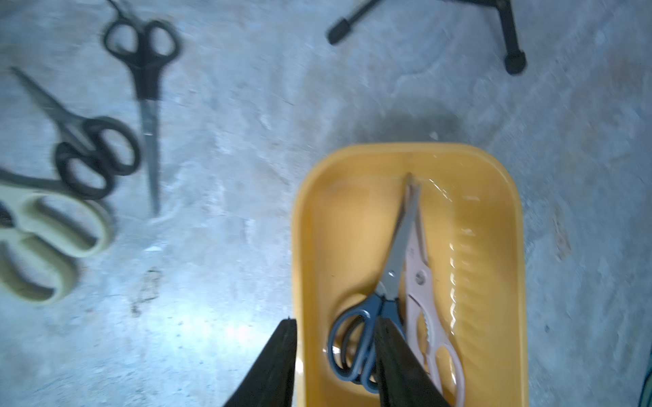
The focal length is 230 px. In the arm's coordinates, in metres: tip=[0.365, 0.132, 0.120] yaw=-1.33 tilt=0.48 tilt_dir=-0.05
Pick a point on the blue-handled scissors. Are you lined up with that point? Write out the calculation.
Blue-handled scissors: pixel (381, 303)
Spot straight below the gripper: (314, 259)
Gap right in the picture ≈ 0.055 m
Gap up in the picture ≈ -0.029 m
Picture right, in the arm's axes = (cos(yaw), sin(yaw)) = (cos(-1.33), sin(-1.33)) = (0.238, -0.971)
Picture up, in the arm's axes = (-sin(yaw), cos(yaw)) = (0.971, 0.238)
Move = gap right · picture right + gap up · picture up = 0.055 · (0.238, -0.971) + (-0.029) · (0.971, 0.238) = (-0.015, -0.060) m
New position = tip + move = (0.365, 0.132) + (-0.015, -0.060) = (0.350, 0.072) m
Length of the move = √((-0.015)² + (-0.060)²) = 0.062 m
Lined up (within 0.02 m)? 0.062 ≥ 0.02, so no
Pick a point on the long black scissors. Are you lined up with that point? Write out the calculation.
Long black scissors: pixel (146, 62)
Spot straight below the gripper: (314, 259)
Gap right in the picture ≈ -0.144 m
Gap up in the picture ≈ 0.158 m
Picture right, in the arm's axes = (cos(yaw), sin(yaw)) = (cos(-1.33), sin(-1.33)) = (0.238, -0.971)
Picture up, in the arm's axes = (-sin(yaw), cos(yaw)) = (0.971, 0.238)
Move = gap right · picture right + gap up · picture up = -0.144 · (0.238, -0.971) + 0.158 · (0.971, 0.238) = (0.119, 0.177) m
New position = tip + move = (0.365, 0.132) + (0.119, 0.177) = (0.484, 0.309) m
Length of the move = √(0.119² + 0.177²) = 0.213 m
Lined up (within 0.02 m)? 0.213 ≥ 0.02, so no
